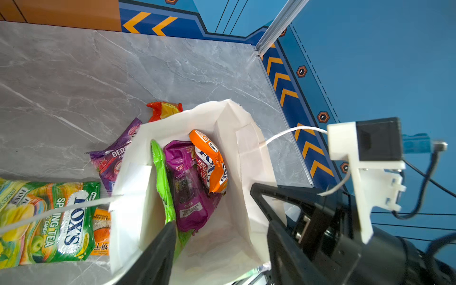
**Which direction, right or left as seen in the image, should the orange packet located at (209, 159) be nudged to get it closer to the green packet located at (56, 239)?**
left

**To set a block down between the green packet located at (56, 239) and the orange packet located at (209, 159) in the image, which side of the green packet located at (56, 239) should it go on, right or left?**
right

